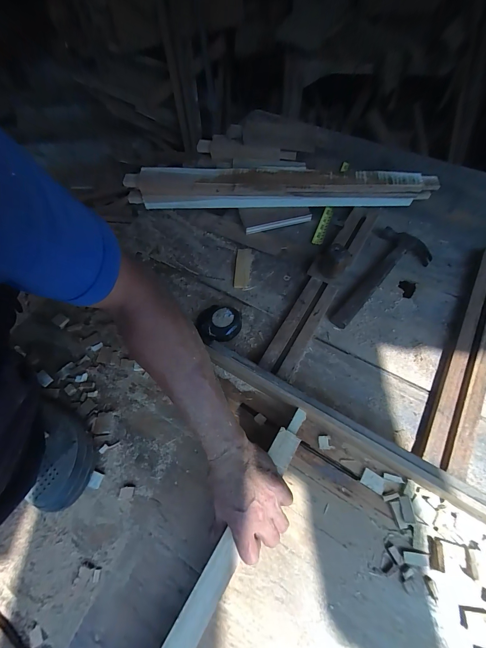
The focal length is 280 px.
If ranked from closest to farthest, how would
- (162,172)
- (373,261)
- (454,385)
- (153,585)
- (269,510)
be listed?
1. (269,510)
2. (153,585)
3. (454,385)
4. (373,261)
5. (162,172)

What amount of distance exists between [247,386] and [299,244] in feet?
1.116

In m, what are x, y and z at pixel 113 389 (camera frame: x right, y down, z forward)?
(-0.227, 0.114, 0.489)

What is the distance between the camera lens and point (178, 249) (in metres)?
0.638

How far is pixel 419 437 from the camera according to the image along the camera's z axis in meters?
0.428

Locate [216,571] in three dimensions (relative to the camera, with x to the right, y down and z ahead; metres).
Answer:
(-0.031, 0.291, 0.328)

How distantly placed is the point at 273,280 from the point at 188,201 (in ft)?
0.930

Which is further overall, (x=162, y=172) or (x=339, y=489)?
(x=162, y=172)

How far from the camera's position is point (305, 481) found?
1.351ft

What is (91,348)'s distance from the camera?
52.4cm

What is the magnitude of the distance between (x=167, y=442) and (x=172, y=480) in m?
0.055

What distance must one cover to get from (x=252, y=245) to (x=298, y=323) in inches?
8.80

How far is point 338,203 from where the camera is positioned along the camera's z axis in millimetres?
646

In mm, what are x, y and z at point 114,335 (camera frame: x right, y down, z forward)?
(-249, 22, 538)

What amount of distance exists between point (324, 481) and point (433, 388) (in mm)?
239

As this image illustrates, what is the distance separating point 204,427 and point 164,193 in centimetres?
54.6

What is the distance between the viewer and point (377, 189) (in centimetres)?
59.8

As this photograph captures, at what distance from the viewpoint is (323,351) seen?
1.653 feet

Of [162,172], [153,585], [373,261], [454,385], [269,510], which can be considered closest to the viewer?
[269,510]

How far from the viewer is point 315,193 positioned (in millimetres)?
620

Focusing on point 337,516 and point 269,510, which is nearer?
point 269,510

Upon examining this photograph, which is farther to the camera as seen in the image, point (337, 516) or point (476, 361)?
point (476, 361)

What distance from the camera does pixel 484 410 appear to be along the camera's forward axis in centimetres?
44.6
